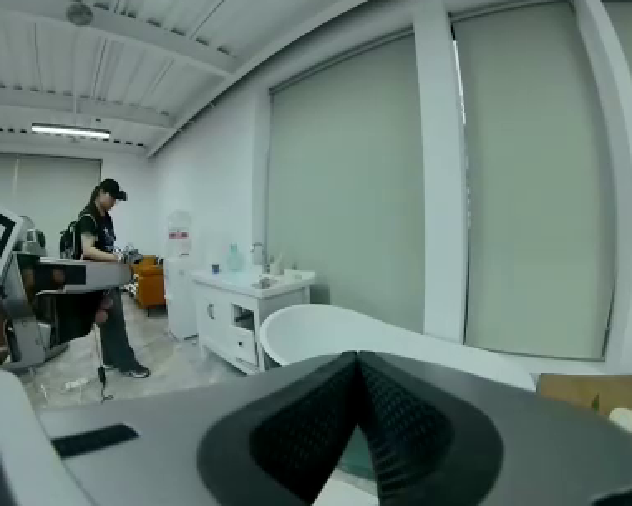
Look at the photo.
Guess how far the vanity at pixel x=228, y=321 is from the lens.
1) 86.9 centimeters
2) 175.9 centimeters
2) 175.9 centimeters
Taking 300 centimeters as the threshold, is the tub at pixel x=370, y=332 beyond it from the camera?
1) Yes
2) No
2) No
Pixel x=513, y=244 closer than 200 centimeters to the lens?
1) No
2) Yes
2) Yes
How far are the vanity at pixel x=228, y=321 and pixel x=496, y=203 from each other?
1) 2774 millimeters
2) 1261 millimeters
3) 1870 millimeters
3) 1870 millimeters
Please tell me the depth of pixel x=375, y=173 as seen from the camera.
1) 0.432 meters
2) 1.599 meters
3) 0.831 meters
2) 1.599 meters
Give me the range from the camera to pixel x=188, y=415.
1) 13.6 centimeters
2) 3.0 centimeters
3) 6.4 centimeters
3) 6.4 centimeters
